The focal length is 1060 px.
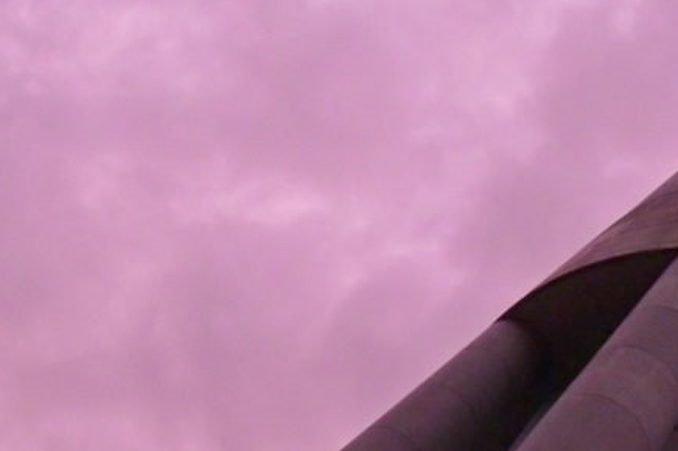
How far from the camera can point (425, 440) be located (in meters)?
22.1

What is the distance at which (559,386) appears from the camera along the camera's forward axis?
88.8 ft

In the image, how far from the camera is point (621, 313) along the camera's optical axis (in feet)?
83.9

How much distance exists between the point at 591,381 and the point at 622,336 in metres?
1.78

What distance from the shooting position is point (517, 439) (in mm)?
27489

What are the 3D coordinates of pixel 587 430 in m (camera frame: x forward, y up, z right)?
(16.41, -3.20, 3.88)

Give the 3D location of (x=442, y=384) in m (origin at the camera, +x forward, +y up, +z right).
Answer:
(23.66, -3.56, 2.32)

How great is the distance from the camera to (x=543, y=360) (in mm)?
26616

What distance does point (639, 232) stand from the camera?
24709mm

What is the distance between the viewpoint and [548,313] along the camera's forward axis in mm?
26152

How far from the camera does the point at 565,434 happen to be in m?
16.3

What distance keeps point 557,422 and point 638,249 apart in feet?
27.0

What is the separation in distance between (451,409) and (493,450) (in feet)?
17.3

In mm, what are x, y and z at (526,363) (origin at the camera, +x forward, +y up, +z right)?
(25803, -3377, 4600)

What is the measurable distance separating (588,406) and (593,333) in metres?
9.63

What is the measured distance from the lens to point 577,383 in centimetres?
1808
